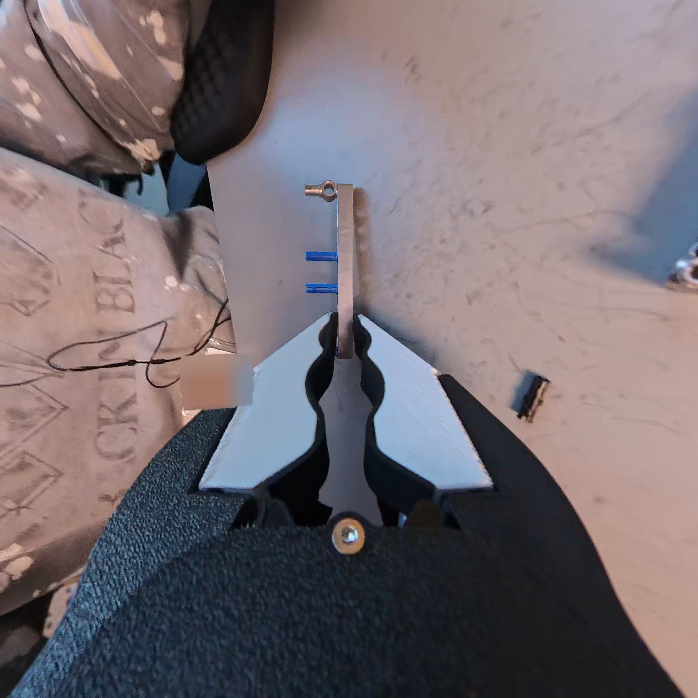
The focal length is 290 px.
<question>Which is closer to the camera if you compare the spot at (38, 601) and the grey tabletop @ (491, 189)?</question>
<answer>the grey tabletop @ (491, 189)</answer>
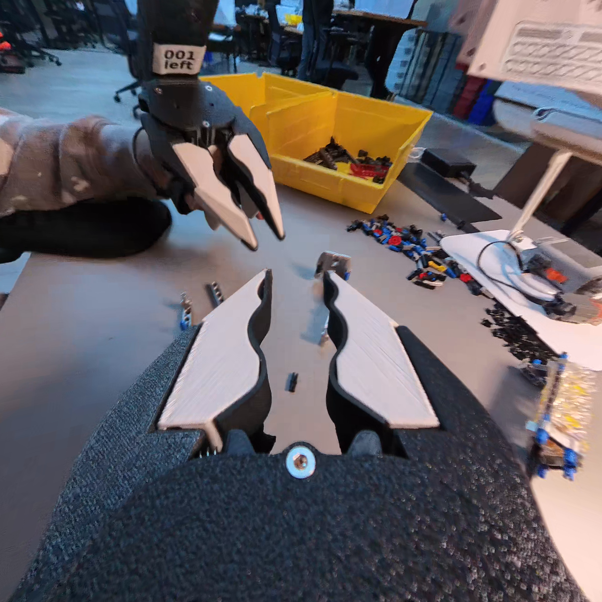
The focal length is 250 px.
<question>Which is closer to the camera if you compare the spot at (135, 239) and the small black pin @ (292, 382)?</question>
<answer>the small black pin @ (292, 382)</answer>
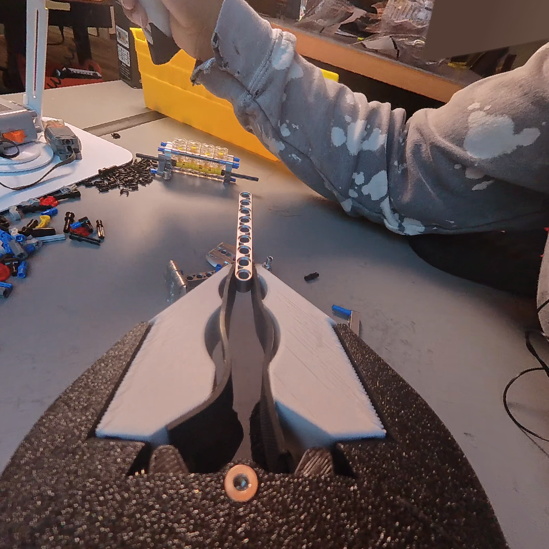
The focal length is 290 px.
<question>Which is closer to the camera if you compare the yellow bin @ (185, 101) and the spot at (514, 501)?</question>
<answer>the spot at (514, 501)</answer>
